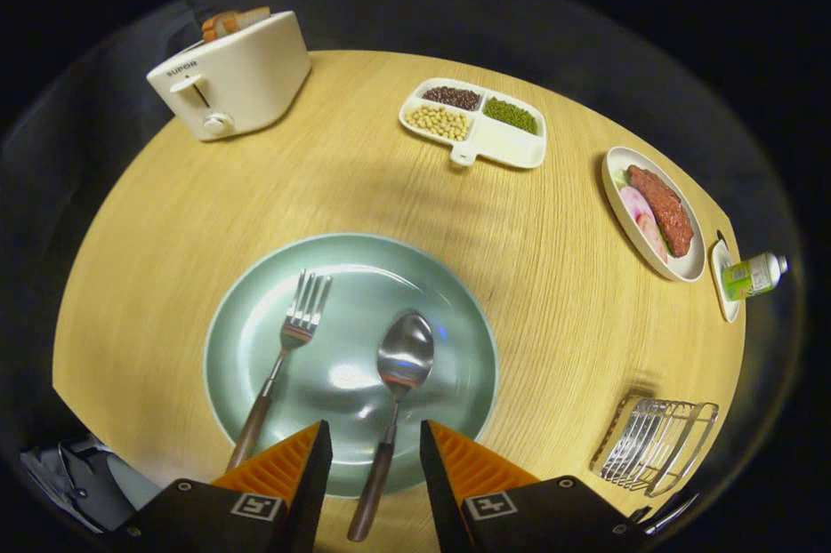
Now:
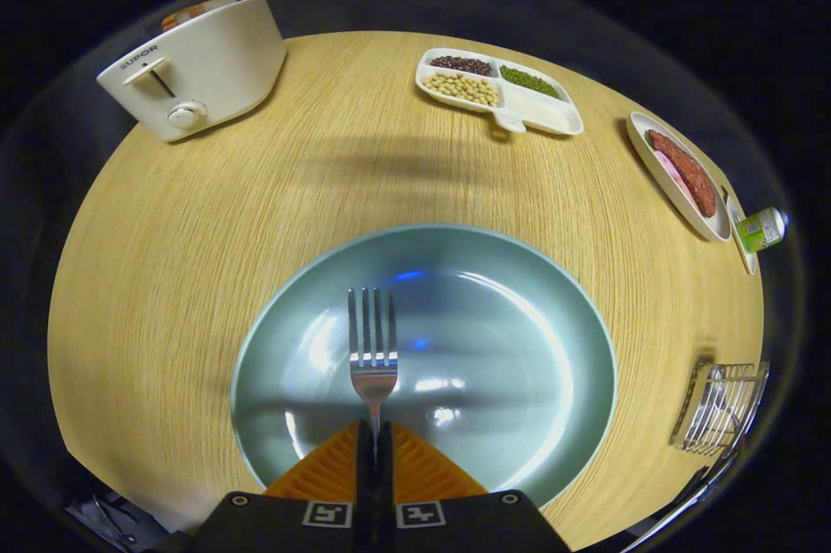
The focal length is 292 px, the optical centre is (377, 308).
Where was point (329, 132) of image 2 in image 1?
[322, 153]
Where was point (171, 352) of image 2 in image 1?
[173, 302]
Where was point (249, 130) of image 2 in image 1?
[264, 142]
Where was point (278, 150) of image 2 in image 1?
[281, 163]
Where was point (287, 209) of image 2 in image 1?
[278, 210]
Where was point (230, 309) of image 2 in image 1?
[223, 276]
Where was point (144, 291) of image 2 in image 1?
[162, 255]
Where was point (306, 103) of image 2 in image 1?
[313, 124]
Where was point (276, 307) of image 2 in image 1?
[250, 275]
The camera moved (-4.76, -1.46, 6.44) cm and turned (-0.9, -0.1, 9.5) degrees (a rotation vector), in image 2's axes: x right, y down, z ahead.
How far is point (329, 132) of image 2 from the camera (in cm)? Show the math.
Same point in image 1: (322, 153)
Lens distortion: too large to triangulate
Depth ≈ 19.0 cm
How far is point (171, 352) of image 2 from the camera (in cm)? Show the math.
Same point in image 1: (173, 302)
Lens distortion: too large to triangulate
Depth ≈ 17.6 cm
